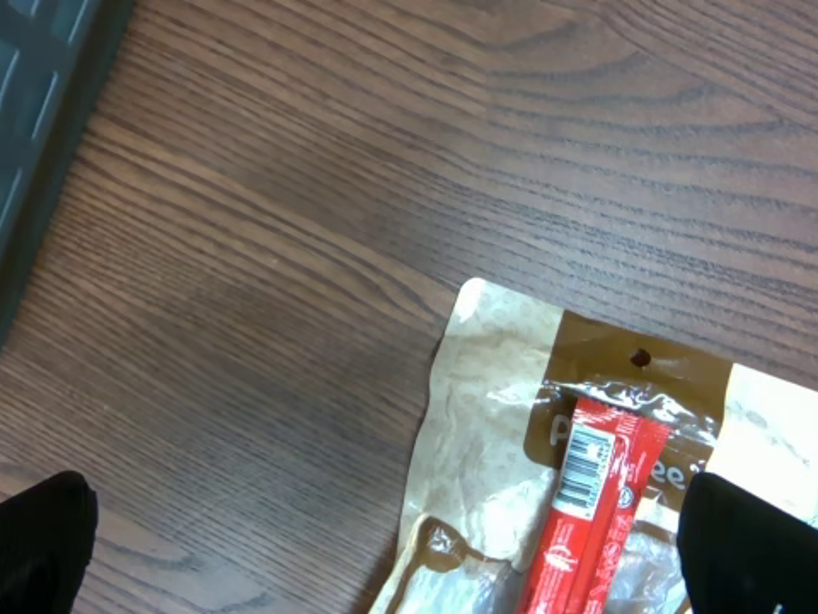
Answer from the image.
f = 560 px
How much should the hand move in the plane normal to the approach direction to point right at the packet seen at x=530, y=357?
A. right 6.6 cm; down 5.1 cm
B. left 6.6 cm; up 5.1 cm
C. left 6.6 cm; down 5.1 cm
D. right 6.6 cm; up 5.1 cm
A. right 6.6 cm; down 5.1 cm
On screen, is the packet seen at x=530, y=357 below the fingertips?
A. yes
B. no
B. no
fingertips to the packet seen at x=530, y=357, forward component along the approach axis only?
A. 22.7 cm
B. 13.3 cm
B. 13.3 cm
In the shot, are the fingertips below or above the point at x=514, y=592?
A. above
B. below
A. above
